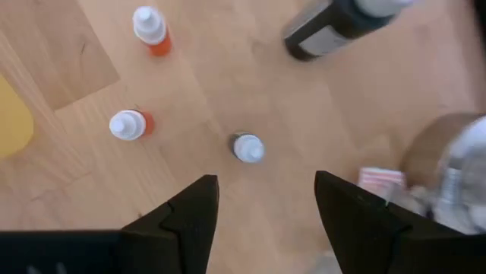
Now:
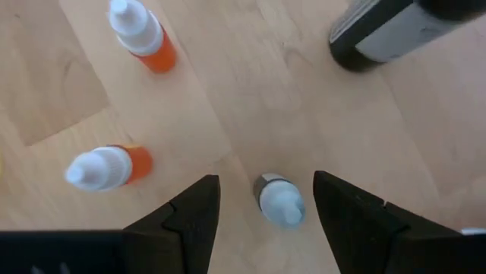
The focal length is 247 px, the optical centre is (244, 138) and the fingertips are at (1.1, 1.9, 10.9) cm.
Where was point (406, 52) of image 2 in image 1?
[330, 51]
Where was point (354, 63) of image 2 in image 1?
[300, 55]
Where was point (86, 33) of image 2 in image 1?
[96, 21]
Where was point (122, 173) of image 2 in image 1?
[141, 129]
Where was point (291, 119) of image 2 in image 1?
[255, 93]
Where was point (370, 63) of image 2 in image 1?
[309, 56]
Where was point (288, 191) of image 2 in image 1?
[253, 138]
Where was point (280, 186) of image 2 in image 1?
[247, 137]
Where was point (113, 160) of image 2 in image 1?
[137, 120]
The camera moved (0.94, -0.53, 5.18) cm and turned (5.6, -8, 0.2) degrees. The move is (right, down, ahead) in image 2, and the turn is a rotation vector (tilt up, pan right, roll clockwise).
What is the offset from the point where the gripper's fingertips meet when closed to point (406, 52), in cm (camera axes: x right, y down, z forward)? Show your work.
Match in image 1: (330, 51)
Lens distortion: small
Corrected for the turn = (330, 51) rotated by (-5.6, 8, -0.2) degrees = (367, 73)
Shift in x = 367 − 406 = -39 px
Pixels from centre = 367 − 244 = 123 px
Depth = (focal length × move right − pixels from centre × move ahead) ÷ shift = (247 × 0.94 − 123 × 5.18) ÷ (-39) = (232.18 − 637.14) ÷ (-39) = -404.96 ÷ (-39) = 10.4 cm
Right of the camera = (x − centre x) × depth ÷ focal length = (406 − 244) × 10.4 ÷ 247 = 6.8 cm
Down from the camera = (y − centre y) × depth ÷ focal length = (52 − 138) × 10.4 ÷ 247 = -3.6 cm
From the fingertips = (right, down, depth) − fingertips = (6.8, -3.6, 10.4) − (1.1, 1.9, 10.9) = (5.7, -5.5, -0.5) cm
Between the fingers? no
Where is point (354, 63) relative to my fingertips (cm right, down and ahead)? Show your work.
Match in image 1: (300, 55)
Lens distortion: small
Corrected for the turn = (300, 55) rotated by (-5.6, 8, -0.2) degrees = (335, 78)
Shift in x = 335 − 354 = -19 px
Pixels from centre = 335 − 244 = 91 px
Depth = (focal length × move right − pixels from centre × move ahead) ÷ shift = (247 × 0.94 − 91 × 5.18) ÷ (-19) = (232.18 − 471.38) ÷ (-19) = -239.2 ÷ (-19) = 12.6 cm
Right of the camera = (x − centre x) × depth ÷ focal length = (354 − 244) × 12.6 ÷ 247 = 5.6 cm
Down from the camera = (y − centre y) × depth ÷ focal length = (63 − 138) × 12.6 ÷ 247 = -3.8 cm
From the fingertips = (right, down, depth) − fingertips = (5.6, -3.8, 12.6) − (1.1, 1.9, 10.9) = (4.5, -5.7, 1.7) cm
Between the fingers? no
